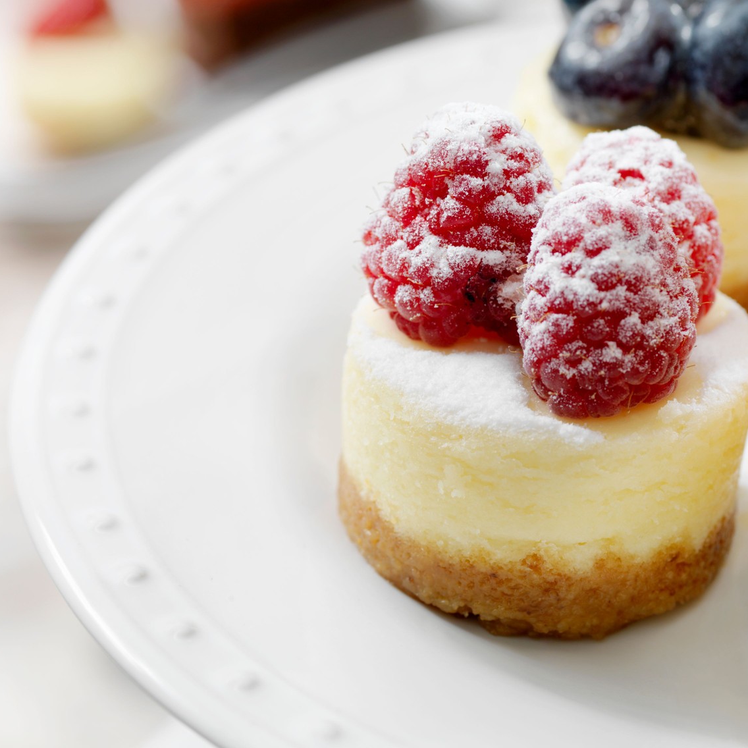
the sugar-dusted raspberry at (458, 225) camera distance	23.1 centimeters
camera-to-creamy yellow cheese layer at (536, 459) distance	22.6 centimeters
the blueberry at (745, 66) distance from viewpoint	26.8 centimeters
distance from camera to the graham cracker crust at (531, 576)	23.5 centimeters
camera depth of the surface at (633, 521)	23.3 centimeters
